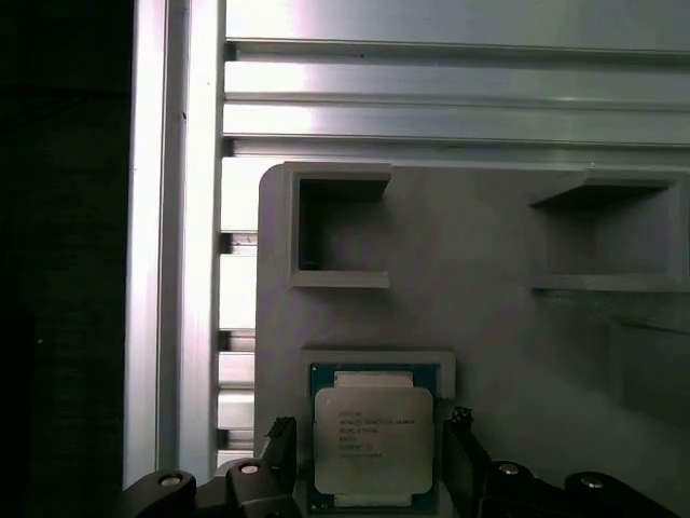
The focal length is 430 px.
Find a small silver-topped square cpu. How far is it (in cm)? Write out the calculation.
Pixel: (374, 418)
Opposite edges: (314, 439), (433, 439)
Span in pixels = 433 - 314 = 119 px
True span ≈ 4.3 cm
Distance from the camera = focal length * true span / span in pixels = 430 * 4.3 / 119 = 15.5 cm
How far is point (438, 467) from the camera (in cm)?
15.4
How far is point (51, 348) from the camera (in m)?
1.00
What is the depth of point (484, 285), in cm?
17.0
